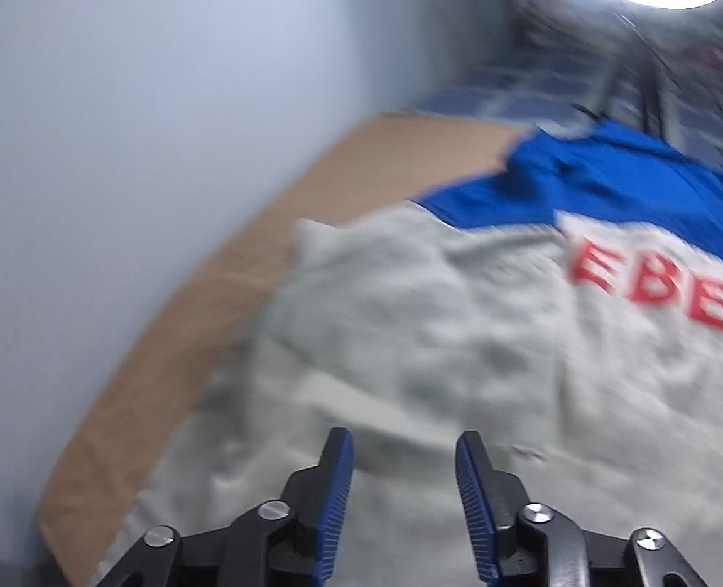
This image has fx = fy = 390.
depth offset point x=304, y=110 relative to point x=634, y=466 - 0.303m
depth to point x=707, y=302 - 0.226m
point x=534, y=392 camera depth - 0.224m
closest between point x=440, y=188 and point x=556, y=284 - point x=556, y=284
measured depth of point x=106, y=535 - 0.250m
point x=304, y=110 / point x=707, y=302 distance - 0.505m
